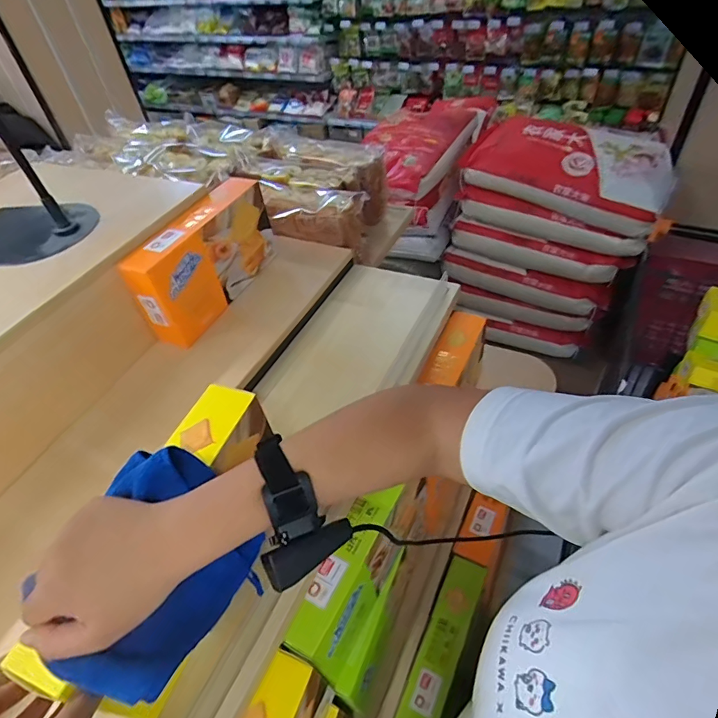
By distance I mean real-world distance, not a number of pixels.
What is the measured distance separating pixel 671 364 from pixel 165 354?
1.083 metres

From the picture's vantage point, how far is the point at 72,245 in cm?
60.0

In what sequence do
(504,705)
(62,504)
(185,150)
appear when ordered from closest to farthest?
(504,705) → (62,504) → (185,150)

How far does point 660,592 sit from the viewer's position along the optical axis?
21.2 centimetres

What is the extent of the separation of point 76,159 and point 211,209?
2.291 ft

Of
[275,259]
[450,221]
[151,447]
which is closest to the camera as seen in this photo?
[151,447]

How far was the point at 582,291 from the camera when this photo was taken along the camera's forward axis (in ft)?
5.475

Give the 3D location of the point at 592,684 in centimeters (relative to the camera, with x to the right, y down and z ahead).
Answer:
(11.1, 15.5, 21.6)

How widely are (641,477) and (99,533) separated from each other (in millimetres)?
336

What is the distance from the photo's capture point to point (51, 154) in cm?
115.6

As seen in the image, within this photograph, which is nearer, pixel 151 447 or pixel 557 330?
pixel 151 447

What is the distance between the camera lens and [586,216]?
4.741 feet

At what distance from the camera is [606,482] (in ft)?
0.848

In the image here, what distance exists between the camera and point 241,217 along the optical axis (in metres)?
0.723

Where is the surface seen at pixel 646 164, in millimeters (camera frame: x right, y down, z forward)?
(850, -575, 1339)

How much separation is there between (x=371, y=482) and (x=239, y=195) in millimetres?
539

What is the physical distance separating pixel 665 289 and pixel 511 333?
0.595 m

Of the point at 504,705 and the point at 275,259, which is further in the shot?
the point at 275,259

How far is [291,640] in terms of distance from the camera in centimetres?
44.5

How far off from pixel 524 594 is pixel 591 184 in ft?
4.618

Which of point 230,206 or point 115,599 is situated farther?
point 230,206

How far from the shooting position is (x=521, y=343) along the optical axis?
197.0 cm

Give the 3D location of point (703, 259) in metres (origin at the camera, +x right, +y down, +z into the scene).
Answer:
(1.082, -0.313, 1.422)
